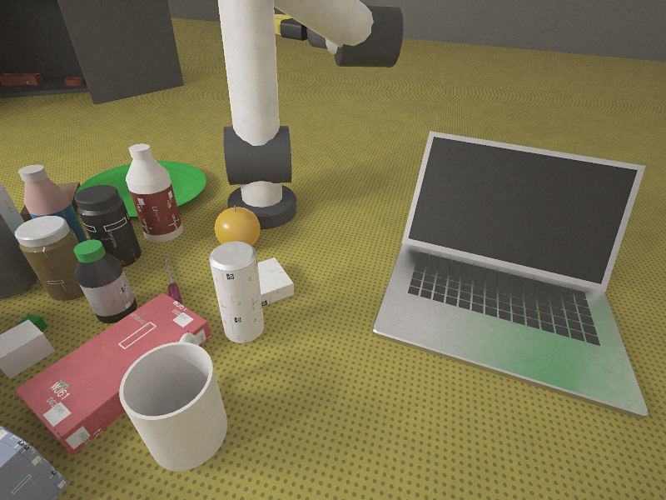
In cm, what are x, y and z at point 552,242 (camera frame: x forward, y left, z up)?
(58.4, -36.1, 1.3)

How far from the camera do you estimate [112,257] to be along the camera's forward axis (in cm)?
46.0

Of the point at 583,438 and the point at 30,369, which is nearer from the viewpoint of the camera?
the point at 583,438

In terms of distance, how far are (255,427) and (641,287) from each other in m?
0.654

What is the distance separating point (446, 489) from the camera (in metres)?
0.345

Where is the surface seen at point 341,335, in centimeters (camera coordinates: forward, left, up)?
(48.8, -1.2, -11.8)

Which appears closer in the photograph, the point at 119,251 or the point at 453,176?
the point at 119,251

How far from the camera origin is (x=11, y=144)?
93.5cm

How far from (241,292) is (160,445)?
0.539 feet

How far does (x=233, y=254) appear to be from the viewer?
404mm

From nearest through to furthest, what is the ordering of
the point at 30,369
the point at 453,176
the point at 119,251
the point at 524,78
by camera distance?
1. the point at 30,369
2. the point at 119,251
3. the point at 453,176
4. the point at 524,78

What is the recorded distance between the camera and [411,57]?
231.8 cm

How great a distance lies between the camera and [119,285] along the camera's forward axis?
1.527ft

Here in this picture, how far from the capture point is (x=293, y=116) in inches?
48.56

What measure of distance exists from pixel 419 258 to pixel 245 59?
0.418 meters

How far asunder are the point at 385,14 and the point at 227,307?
59.1 centimetres

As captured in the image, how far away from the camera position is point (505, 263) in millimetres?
604

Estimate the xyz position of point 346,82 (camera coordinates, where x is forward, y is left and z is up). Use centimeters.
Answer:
(167.5, -6.5, 79.3)

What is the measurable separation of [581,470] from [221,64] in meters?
2.085

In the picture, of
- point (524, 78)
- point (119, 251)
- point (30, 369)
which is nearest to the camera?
point (30, 369)

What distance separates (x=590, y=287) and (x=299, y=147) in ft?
2.508

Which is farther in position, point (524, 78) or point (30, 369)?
point (524, 78)

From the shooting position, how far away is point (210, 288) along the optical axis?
1.796 feet
